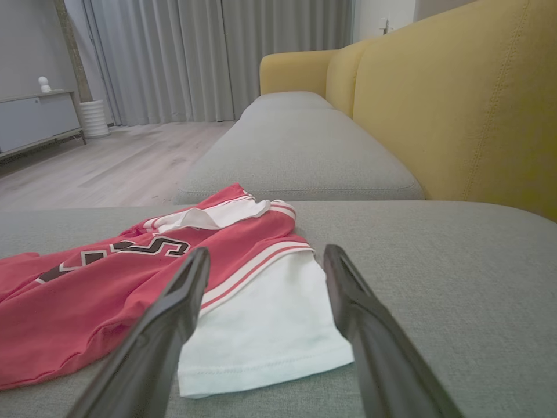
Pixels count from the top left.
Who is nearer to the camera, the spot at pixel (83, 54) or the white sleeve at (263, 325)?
white sleeve at (263, 325)
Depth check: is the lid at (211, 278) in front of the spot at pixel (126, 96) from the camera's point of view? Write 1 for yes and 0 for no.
not in this picture
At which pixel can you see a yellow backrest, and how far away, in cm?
(470, 104), 53.3 centimeters
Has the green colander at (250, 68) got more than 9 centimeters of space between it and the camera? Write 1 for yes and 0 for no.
can't see any green colander
